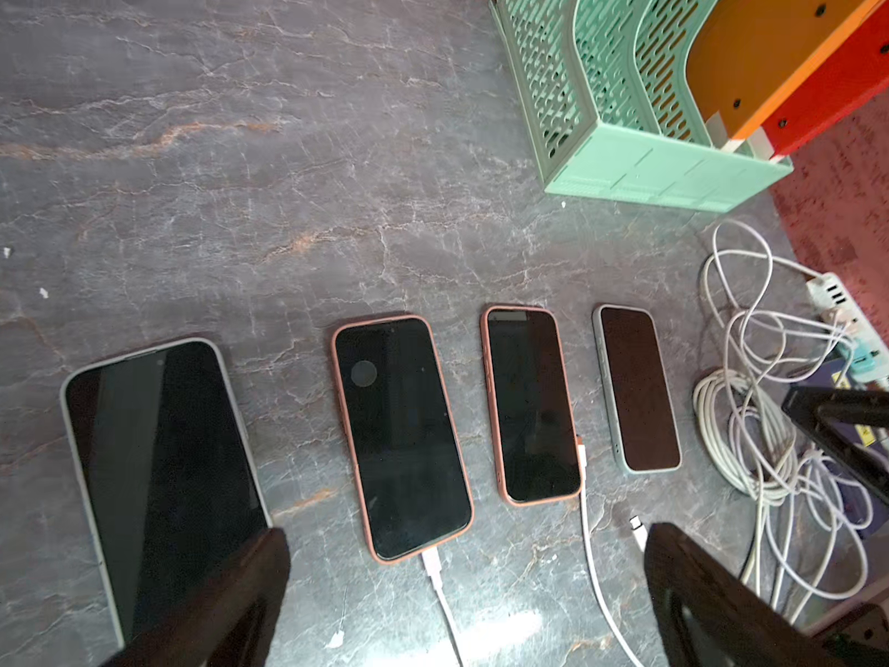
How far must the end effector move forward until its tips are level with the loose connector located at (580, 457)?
174 mm
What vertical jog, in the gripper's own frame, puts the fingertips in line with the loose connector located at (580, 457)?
144 mm down
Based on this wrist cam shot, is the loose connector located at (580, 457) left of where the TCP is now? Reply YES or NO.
NO
